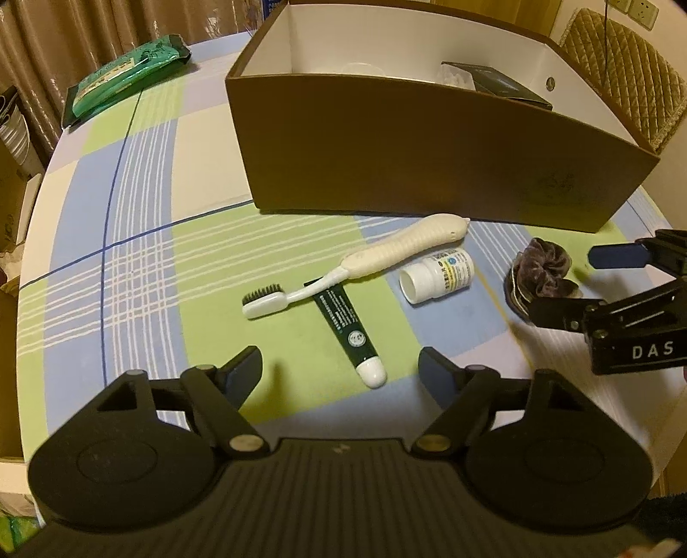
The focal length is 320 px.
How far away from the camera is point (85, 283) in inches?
8.49

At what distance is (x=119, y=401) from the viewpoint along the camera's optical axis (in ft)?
0.240

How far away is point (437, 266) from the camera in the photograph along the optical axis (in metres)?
0.200

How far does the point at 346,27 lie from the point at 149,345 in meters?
0.384

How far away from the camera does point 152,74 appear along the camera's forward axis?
32.9 cm

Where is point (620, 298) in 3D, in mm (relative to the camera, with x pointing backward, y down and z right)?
(-223, 17, 265)

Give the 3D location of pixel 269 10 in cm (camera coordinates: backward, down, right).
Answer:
(-29.9, -35.3, -9.8)

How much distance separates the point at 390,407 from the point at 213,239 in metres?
0.178

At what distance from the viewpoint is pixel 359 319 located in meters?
0.209

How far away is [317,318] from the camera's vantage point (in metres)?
0.210

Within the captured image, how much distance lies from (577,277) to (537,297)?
0.086m

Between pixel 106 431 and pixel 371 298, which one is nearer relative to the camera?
pixel 106 431

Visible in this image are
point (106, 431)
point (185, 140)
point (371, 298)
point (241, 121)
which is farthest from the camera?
point (185, 140)

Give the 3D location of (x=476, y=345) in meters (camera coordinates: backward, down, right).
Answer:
(-0.203, 0.044, 0.090)

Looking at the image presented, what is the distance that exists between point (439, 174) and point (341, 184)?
6.8 cm

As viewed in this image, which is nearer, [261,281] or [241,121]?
[241,121]

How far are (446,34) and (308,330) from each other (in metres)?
0.372

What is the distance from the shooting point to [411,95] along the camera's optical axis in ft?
0.498

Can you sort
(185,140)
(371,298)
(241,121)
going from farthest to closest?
(185,140)
(371,298)
(241,121)

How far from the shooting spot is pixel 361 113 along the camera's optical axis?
16.5cm

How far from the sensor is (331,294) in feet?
0.677

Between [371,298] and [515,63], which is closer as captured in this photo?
[371,298]

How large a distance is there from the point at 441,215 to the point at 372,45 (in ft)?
0.837
